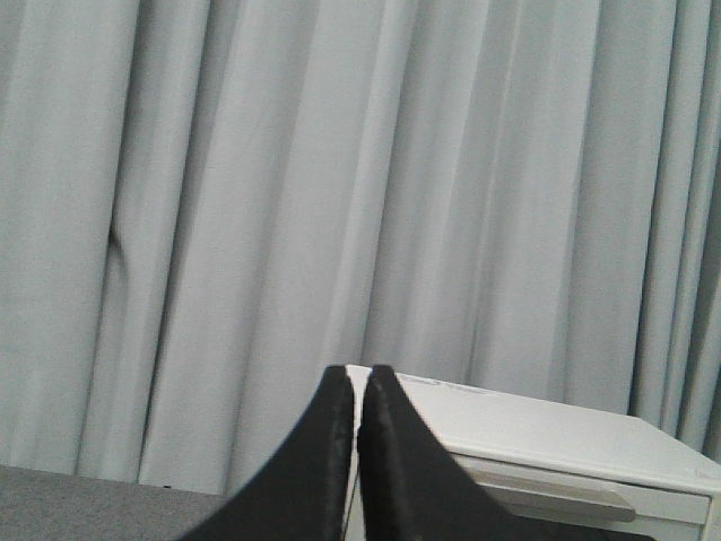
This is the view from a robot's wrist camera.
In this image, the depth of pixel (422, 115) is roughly 72.1 centimetres.
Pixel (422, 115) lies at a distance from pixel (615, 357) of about 43.2 centimetres.
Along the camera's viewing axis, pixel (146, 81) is 67.2 centimetres out.
